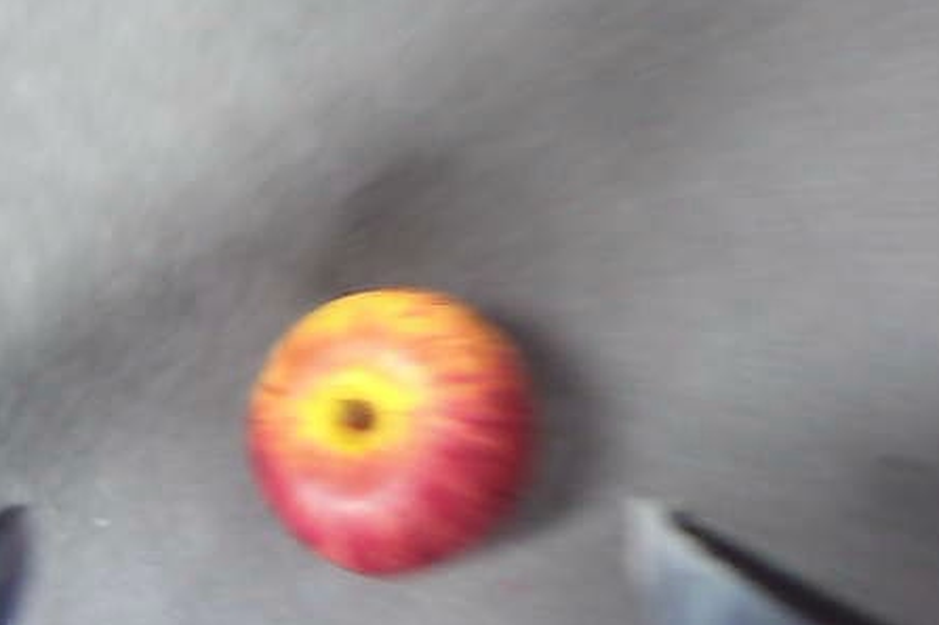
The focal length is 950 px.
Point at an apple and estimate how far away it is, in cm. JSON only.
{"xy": [394, 411], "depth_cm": 23.2}
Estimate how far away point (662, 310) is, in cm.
28.1
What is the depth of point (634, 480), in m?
0.273
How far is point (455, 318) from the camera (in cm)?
24.0
